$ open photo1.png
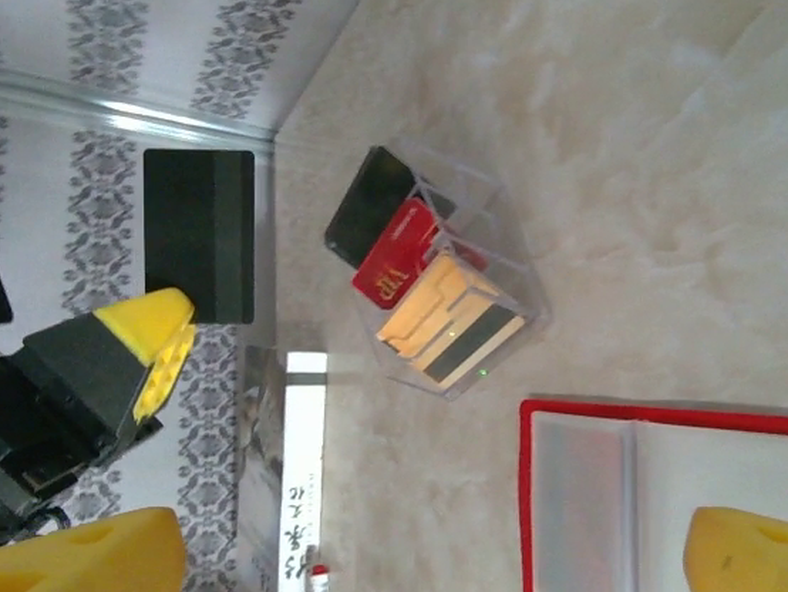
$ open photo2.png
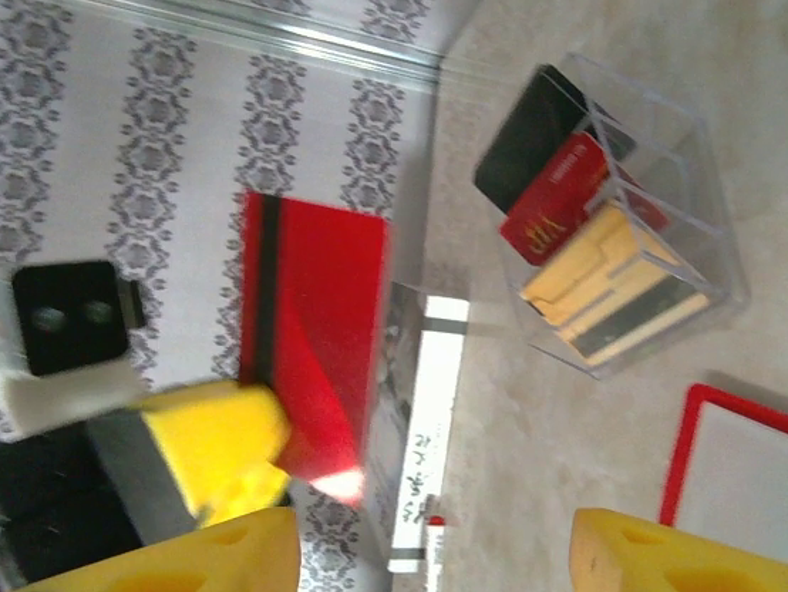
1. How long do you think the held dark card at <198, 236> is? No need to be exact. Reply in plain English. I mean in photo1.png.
The maximum extent of the held dark card at <198, 236> is roughly 8 cm.
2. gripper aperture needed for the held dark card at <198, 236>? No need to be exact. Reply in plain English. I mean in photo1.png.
The breadth of the held dark card at <198, 236> is about 5 cm.
